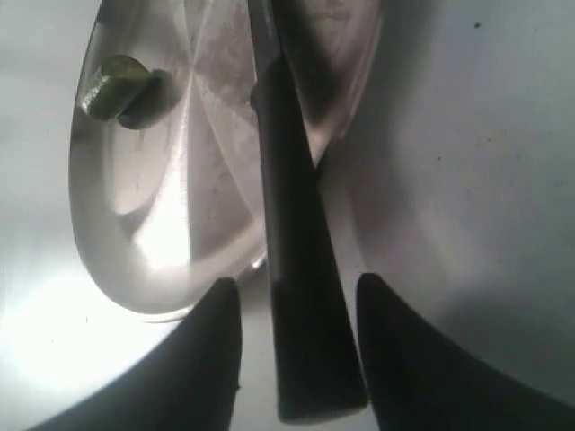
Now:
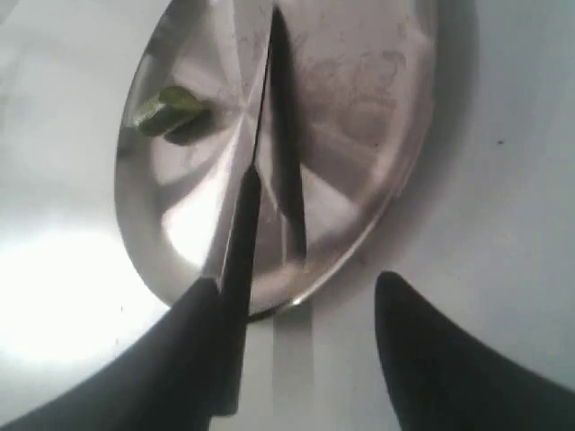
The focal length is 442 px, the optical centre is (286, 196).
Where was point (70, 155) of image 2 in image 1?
[38, 164]
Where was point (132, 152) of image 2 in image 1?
[86, 143]
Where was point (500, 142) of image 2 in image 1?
[477, 24]
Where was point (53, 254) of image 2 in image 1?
[27, 270]
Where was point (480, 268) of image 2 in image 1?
[468, 192]
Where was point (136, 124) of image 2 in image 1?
[84, 106]
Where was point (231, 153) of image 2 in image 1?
[185, 123]
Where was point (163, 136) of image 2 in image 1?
[114, 118]
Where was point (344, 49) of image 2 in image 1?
out of view
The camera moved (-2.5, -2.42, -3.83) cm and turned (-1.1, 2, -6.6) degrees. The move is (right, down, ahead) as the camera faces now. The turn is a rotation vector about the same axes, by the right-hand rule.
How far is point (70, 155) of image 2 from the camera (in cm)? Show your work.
In image 1: (38, 164)
Lens distortion: small
Without the rotation = (38, 164) rotated by (1.1, -2, 6.6) degrees = (23, 125)
Shift in x = 23 − 70 = -47 px
Pixels from centre = 23 − 286 = -263 px
Depth = (focal length × move right − pixels from centre × move ahead) / shift = (442 × (-2.5) − (-263) × (-3.83)) / (-47) = (-1105 − 1007.29) / (-47) = -2112.29 / (-47) = 44.9 cm
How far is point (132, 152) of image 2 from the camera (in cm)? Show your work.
In image 1: (86, 143)
Lens distortion: small
Without the rotation = (86, 143) rotated by (1.1, -2, 6.6) degrees = (75, 109)
Shift in x = 75 − 132 = -57 px
Pixels from centre = 75 − 286 = -211 px
Depth = (focal length × move right − pixels from centre × move ahead) / shift = (442 × (-2.5) − (-211) × (-3.83)) / (-57) = (-1105 − 808.13) / (-57) = -1913.13 / (-57) = 33.6 cm
